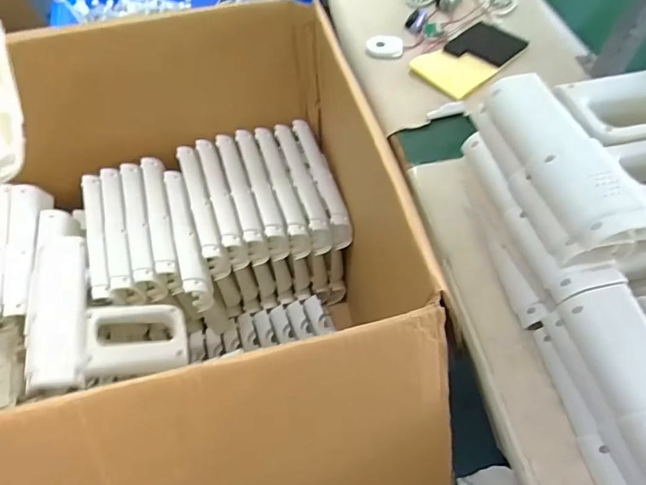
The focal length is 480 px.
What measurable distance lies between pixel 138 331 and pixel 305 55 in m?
0.507

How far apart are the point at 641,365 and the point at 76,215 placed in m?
0.763

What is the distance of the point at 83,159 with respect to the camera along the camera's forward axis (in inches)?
29.42

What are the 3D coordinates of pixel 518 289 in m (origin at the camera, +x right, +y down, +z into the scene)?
(0.205, 0.049, 0.497)

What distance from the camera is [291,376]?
0.513 meters

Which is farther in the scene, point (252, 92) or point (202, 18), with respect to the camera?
point (252, 92)

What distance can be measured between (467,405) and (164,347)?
377mm

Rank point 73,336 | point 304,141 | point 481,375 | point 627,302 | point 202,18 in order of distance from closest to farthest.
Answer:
1. point 627,302
2. point 481,375
3. point 73,336
4. point 202,18
5. point 304,141

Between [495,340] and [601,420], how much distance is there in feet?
0.365

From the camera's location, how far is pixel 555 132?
434 millimetres

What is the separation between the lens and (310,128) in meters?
0.743

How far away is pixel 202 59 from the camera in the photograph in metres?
0.704

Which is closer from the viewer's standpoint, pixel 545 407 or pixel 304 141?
pixel 545 407

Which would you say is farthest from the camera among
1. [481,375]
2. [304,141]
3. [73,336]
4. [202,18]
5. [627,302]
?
[304,141]

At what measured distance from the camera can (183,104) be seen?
75.8 centimetres

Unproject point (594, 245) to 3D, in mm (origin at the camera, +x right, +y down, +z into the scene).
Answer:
(223, 3, 390)

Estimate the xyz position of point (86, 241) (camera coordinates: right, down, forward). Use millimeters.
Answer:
(-325, -1, 653)

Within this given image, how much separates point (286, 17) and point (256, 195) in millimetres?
238

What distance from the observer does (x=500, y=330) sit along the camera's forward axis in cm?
48.8

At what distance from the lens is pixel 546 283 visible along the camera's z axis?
0.443 meters

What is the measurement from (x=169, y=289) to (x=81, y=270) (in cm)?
11.6

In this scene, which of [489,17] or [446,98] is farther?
[489,17]

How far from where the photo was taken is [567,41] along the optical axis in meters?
0.746
